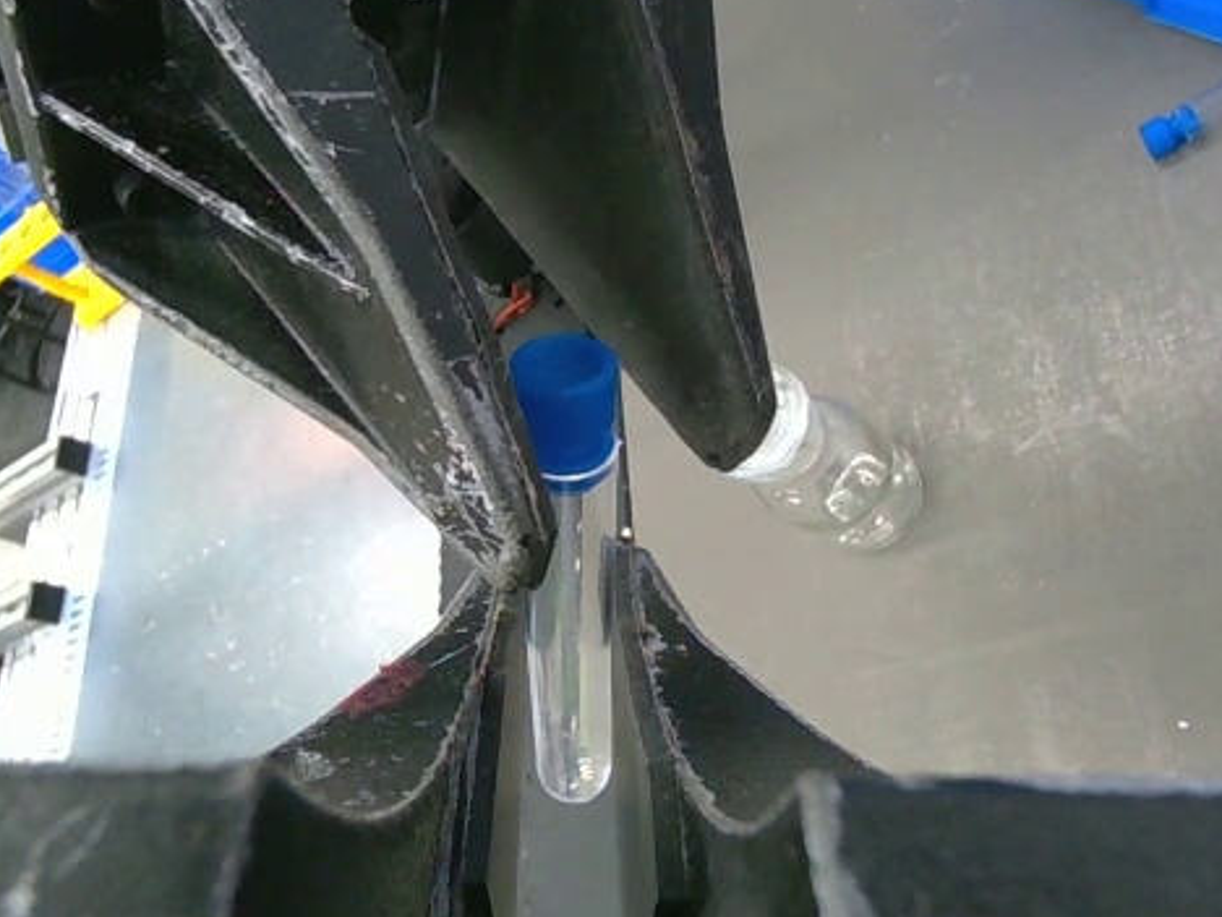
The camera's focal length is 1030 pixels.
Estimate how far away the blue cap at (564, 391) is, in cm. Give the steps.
Actual span ≈ 1.6 cm
Endpoints: (564, 335), (564, 476)
Apparent span = 476 − 335 = 141 px
Depth = focal length × actual span ÷ apparent span = 1030 × 1.6 ÷ 141 = 11.7 cm
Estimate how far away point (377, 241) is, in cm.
10.0
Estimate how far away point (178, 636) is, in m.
0.645
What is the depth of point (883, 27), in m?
0.458
